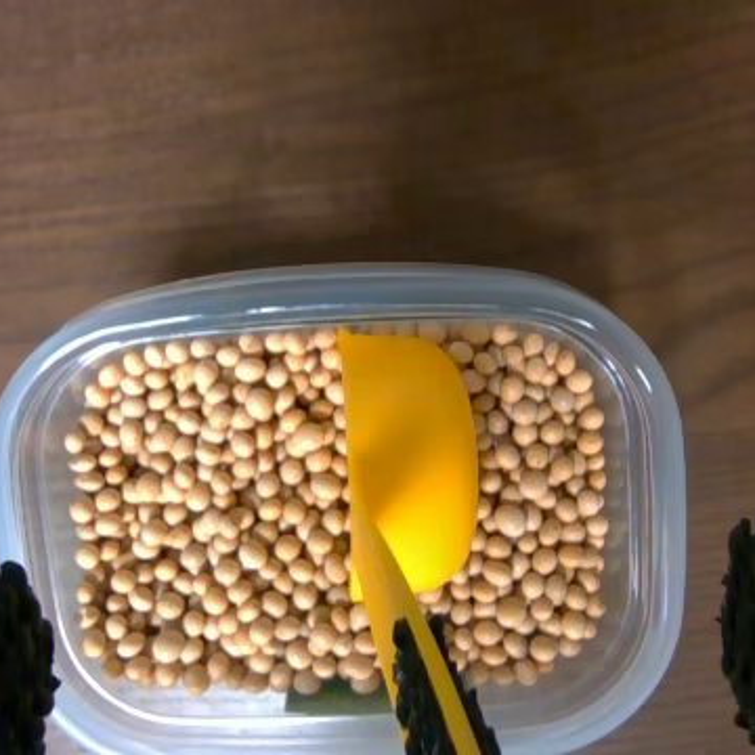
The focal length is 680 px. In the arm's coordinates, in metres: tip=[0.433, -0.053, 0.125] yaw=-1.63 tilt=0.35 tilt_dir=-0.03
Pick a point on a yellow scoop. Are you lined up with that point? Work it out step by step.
Yellow scoop: pixel (407, 407)
Where the gripper would land: (365, 518)
Offset right in the picture ≈ 0.009 m
Offset up in the picture ≈ 0.023 m
Picture right, in the arm's axes = (cos(yaw), sin(yaw)) = (cos(-1.63), sin(-1.63)) = (-0.059, -0.998)
Picture up, in the arm's axes = (-sin(yaw), cos(yaw)) = (0.998, -0.059)
Move = offset right × picture right + offset up × picture up = 0.009 × (-0.059, -0.998) + 0.023 × (0.998, -0.059) = (0.022, -0.010) m
Goal = tip + move = (0.433, -0.053) + (0.022, -0.010) = (0.455, -0.063) m
Distance to move = √(0.022² + (-0.010)²) = 0.024 m
Lined up (within 0.02 m)? 0.024 ≥ 0.02, so no
